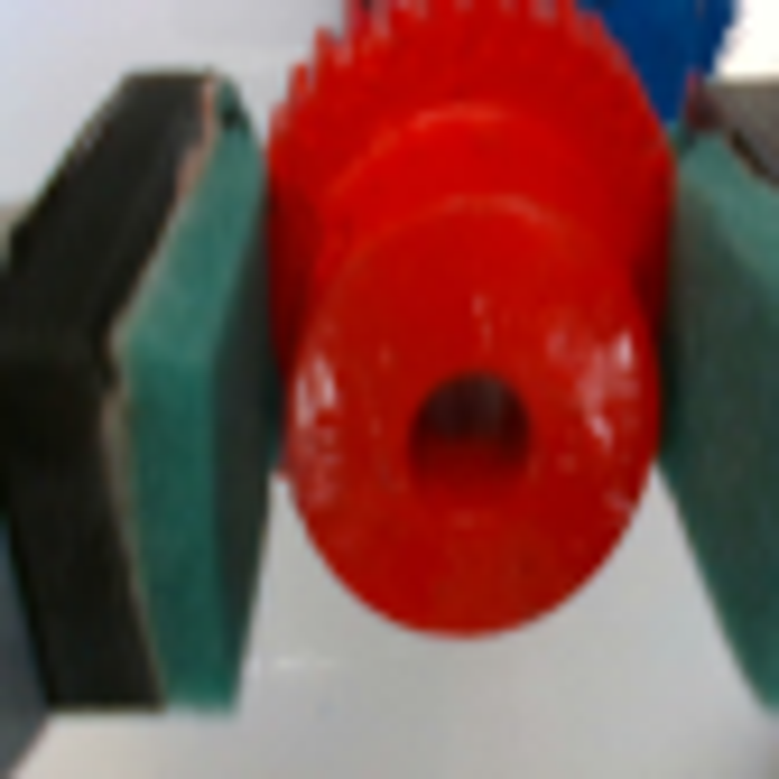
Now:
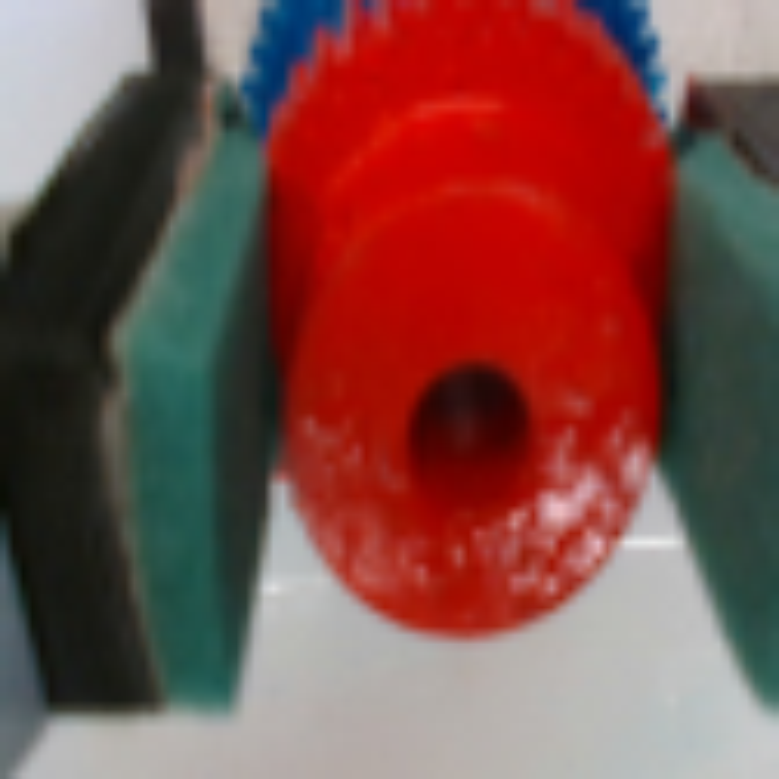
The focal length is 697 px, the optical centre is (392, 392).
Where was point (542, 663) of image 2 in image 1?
[593, 659]
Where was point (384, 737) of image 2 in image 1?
[444, 743]
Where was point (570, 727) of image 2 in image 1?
[618, 716]
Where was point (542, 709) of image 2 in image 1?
[592, 701]
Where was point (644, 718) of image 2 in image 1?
[686, 701]
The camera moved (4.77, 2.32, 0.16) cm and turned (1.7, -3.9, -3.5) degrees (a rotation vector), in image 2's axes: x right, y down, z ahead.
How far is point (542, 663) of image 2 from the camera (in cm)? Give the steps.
Match in image 1: (593, 659)
Lens distortion: too large to triangulate
Depth by eye ≈ 35.5 cm
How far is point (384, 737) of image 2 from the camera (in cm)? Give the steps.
Match in image 1: (444, 743)
Lens distortion: too large to triangulate
Depth by eye ≈ 37.5 cm
